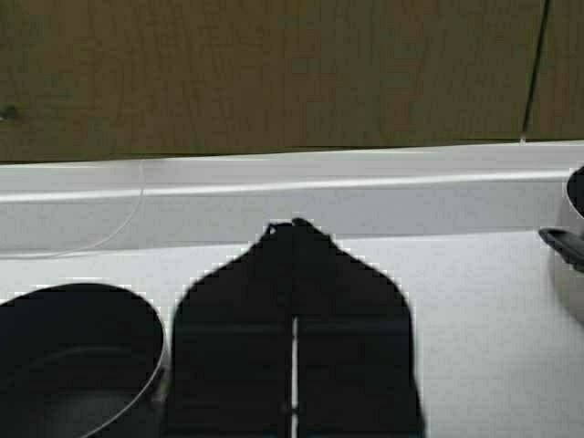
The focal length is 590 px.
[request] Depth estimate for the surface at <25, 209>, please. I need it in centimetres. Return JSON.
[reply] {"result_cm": 79}
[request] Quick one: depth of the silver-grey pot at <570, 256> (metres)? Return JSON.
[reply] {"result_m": 0.62}
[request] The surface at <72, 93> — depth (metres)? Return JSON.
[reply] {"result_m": 0.37}
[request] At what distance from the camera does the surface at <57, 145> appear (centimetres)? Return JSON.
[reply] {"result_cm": 39}
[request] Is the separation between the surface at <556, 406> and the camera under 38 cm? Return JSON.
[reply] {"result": false}
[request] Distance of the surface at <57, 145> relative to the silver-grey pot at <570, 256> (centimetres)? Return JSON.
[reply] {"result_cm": 51}
